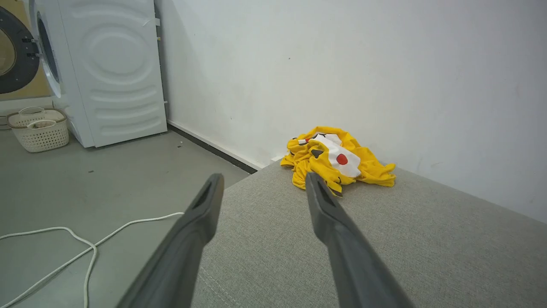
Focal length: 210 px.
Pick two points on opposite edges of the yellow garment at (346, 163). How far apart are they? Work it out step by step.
Real size ≈ 20.7 cm
Opposite edges: (289, 152), (389, 172)
Size in pixels = sqrt((389 - 289)^2 + (172 - 152)^2) = 102 px
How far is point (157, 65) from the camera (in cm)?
125.4
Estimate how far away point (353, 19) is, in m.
0.622
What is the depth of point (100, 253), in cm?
63.7
